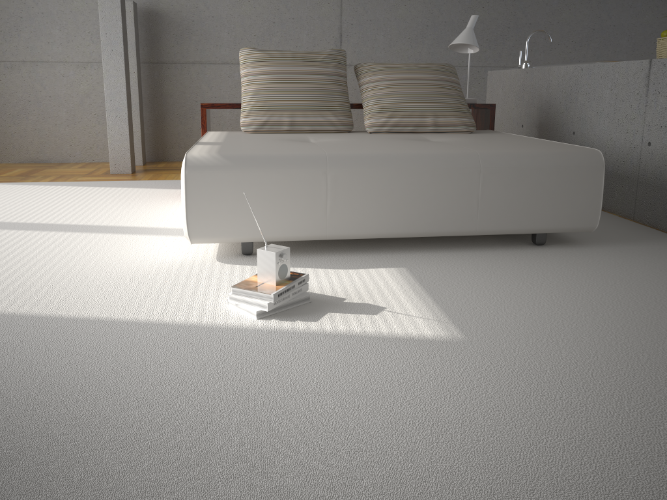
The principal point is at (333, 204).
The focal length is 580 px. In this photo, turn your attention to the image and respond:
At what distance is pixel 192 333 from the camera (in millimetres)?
1970

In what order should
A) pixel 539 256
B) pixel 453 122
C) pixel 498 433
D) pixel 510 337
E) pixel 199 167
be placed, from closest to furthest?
pixel 498 433 → pixel 510 337 → pixel 199 167 → pixel 539 256 → pixel 453 122

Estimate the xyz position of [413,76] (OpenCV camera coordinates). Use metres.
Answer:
(0.58, -0.92, 4.16)

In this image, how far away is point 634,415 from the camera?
1.49m

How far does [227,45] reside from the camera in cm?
640

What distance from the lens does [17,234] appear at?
329 centimetres

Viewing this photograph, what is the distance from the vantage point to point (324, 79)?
407cm

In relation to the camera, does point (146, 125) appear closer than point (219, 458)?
No

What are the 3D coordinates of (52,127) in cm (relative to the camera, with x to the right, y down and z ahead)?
(-308, -84, 632)

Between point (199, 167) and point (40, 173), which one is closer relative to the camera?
point (199, 167)

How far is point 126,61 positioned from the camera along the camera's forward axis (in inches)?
216

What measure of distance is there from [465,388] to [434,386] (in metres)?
0.08

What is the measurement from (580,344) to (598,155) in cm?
141

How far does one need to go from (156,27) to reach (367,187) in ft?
14.5

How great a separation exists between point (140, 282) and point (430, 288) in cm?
124

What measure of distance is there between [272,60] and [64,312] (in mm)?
2469

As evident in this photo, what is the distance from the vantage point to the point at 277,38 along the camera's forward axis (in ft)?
21.2

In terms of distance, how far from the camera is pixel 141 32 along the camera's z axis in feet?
20.5

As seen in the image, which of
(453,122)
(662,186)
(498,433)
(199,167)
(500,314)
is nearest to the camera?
(498,433)

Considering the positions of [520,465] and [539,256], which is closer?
[520,465]

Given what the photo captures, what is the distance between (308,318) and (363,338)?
0.84ft

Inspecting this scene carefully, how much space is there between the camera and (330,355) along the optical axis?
1813 mm

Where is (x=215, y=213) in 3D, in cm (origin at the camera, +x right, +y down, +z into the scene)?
(-56, 4, 274)
